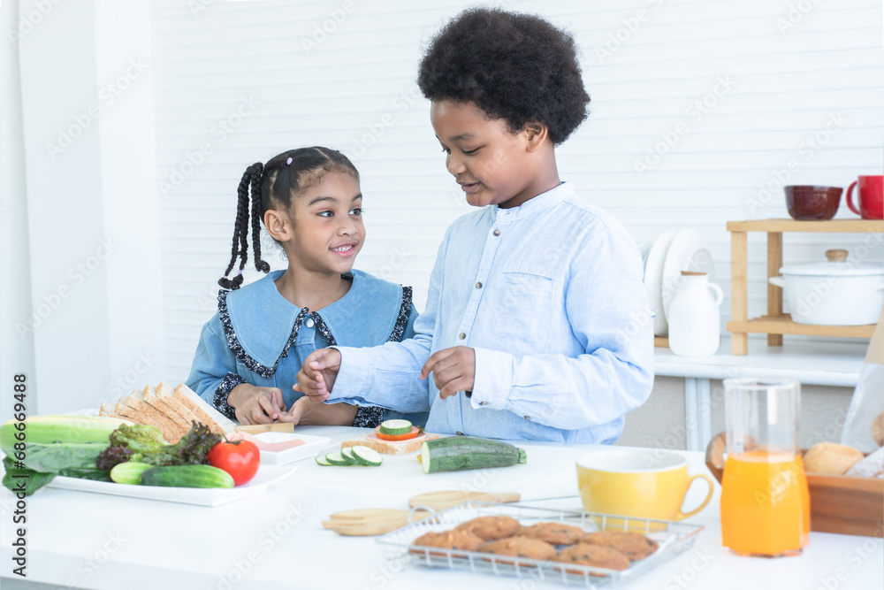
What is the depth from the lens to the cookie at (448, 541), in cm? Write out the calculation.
Edges: (416, 538), (484, 544)
True size parallel to the image plane ≈ 7.3 cm
Size in pixels = sqrt((484 - 416)^2 + (544 - 538)^2) = 68 px
Focal length ≈ 880 px
Distance = focal length * true size / size in pixels = 880 * 7.3 / 68 = 94.5 cm
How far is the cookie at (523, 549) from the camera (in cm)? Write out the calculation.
Edges: (484, 544), (555, 552)
True size parallel to the image plane ≈ 7.3 cm
Size in pixels = sqrt((555 - 484)^2 + (552 - 544)^2) = 71 px
Distance = focal length * true size / size in pixels = 880 * 7.3 / 71 = 90.5 cm
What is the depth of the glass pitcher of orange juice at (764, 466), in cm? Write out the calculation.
Edges: (765, 379), (764, 555)
True size parallel to the image plane ≈ 19.6 cm
Size in pixels = sqrt((765 - 764)^2 + (555 - 379)^2) = 176 px
Distance = focal length * true size / size in pixels = 880 * 19.6 / 176 = 98.0 cm
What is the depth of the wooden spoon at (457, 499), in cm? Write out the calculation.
Edges: (408, 503), (519, 495)
True size parallel to the image plane ≈ 14.8 cm
Size in pixels = sqrt((519 - 408)^2 + (503 - 495)^2) = 111 px
Distance = focal length * true size / size in pixels = 880 * 14.8 / 111 = 117.3 cm
